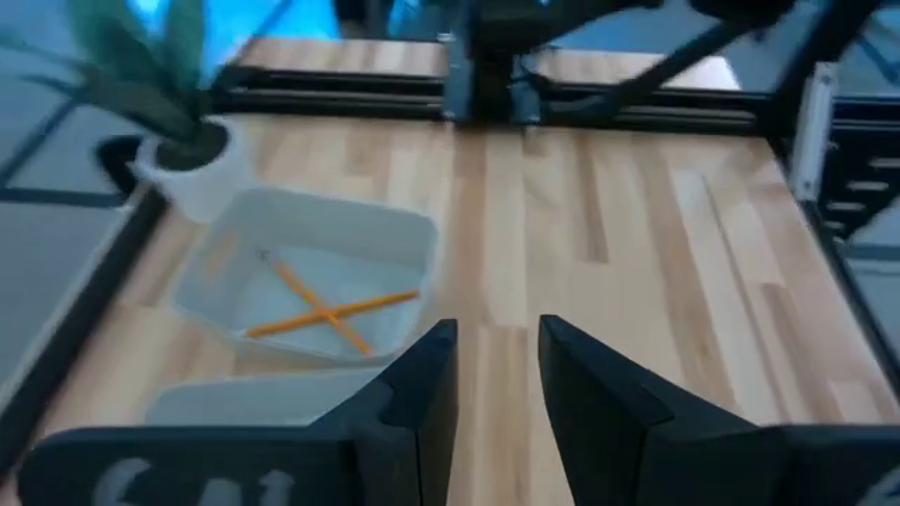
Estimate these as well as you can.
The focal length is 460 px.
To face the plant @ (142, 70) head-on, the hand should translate 26.8 centimeters left and 7.3 centimeters up.
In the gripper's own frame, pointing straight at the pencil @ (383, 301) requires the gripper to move down.
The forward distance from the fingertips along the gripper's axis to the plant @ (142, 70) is 30.4 centimeters.
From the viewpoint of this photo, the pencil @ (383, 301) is 43.5 centimeters away.
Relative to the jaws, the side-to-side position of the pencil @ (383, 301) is 7.9 centimeters left.
